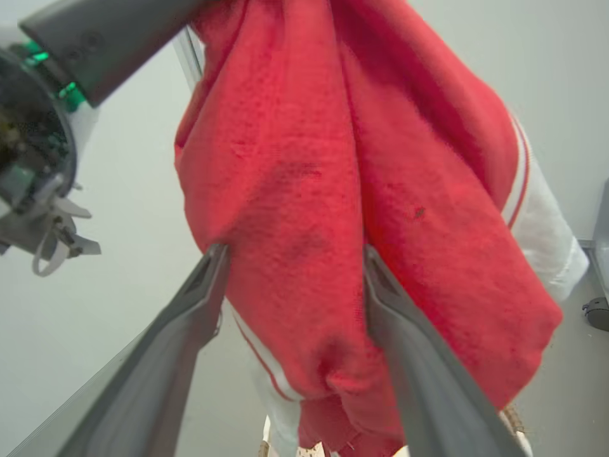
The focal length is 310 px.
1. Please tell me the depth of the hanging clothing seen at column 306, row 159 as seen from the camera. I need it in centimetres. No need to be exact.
9
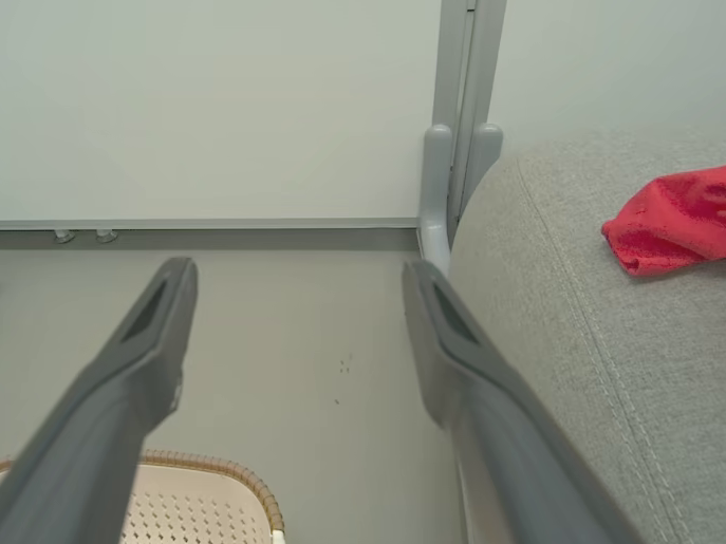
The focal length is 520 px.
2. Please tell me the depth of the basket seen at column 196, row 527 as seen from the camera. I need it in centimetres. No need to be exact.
48
